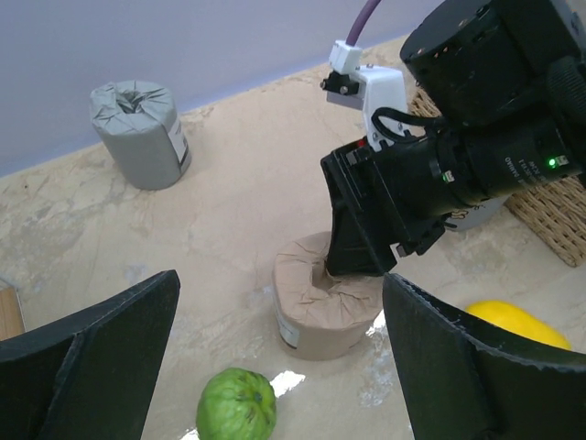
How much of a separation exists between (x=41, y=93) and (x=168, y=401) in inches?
17.20

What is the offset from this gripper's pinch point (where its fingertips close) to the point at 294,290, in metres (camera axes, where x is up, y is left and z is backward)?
(-0.035, -0.004, -0.170)

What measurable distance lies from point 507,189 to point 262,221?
0.337m

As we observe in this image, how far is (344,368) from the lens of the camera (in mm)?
393

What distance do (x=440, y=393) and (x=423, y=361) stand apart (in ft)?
0.040

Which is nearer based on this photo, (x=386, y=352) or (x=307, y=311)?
(x=307, y=311)

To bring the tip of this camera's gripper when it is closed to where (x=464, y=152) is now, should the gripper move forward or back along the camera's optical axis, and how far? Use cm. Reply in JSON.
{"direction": "forward", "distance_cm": 6.2}

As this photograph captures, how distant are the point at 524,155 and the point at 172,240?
1.338 feet

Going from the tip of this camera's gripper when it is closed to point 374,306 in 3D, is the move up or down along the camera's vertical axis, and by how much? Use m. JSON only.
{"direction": "down", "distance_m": 0.049}

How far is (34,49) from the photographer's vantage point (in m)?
0.444

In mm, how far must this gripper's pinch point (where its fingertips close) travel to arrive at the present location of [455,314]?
72

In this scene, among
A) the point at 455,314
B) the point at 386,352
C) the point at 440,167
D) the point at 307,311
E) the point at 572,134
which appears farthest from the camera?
the point at 386,352

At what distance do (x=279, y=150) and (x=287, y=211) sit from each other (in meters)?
0.117

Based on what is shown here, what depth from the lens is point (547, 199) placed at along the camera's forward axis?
465 millimetres

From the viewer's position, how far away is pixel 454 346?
3.23 inches

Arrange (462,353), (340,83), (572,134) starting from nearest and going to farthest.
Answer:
(462,353) < (572,134) < (340,83)

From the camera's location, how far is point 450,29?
0.166 metres

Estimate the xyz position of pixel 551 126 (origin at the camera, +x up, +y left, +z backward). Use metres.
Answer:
(0.048, -0.125, -0.174)

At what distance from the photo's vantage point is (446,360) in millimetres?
87

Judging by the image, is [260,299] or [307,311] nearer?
[307,311]

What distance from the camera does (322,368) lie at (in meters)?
0.392

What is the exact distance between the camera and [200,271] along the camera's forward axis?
448 mm

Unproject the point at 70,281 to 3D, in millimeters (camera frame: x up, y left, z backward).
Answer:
(-72, 279, -433)

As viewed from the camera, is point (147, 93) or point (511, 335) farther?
point (147, 93)

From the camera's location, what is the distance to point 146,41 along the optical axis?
1.665 ft

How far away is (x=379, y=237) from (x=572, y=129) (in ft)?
0.421

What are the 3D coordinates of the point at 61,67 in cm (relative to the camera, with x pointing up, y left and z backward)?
(20.8, 31.8, -47.3)
